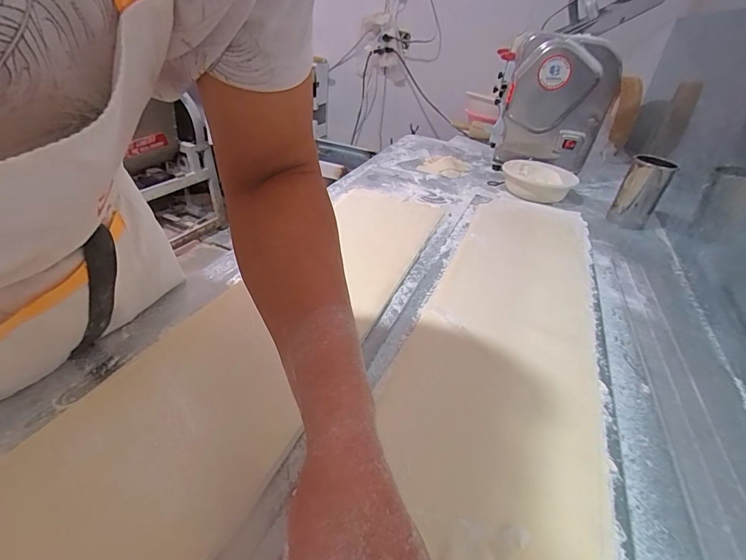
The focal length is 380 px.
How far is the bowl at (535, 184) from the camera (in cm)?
101.8
